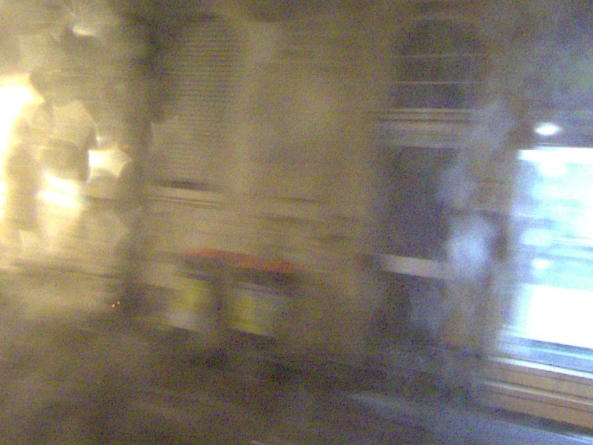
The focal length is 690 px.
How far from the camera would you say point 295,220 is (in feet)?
24.4

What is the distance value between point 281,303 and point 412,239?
5.50ft

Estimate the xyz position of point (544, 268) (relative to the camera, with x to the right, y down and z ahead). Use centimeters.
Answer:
(236, 43, 652)

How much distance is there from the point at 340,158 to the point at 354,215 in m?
0.61

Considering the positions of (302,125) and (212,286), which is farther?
(302,125)

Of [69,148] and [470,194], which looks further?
[69,148]

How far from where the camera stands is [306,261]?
7378mm

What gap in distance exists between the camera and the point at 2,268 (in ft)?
29.4

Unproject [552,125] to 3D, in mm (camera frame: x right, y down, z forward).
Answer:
(2425, -880, 6552)

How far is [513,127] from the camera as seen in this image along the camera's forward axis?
652cm

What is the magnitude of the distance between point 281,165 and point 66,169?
2977 millimetres

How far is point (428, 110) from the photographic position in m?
7.12

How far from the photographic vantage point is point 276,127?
25.1 feet

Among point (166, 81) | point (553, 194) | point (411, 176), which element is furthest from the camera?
point (411, 176)

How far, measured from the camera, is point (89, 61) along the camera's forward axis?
8762mm

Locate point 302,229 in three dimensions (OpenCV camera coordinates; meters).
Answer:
(0.06, 0.08, 7.42)

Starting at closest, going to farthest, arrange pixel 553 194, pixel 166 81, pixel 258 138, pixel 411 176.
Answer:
pixel 166 81 < pixel 553 194 < pixel 411 176 < pixel 258 138

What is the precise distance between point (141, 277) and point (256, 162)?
3.61 meters

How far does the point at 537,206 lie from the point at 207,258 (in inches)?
126

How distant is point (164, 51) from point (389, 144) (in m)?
3.46

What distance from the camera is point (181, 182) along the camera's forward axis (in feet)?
27.3

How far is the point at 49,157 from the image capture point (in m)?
8.90
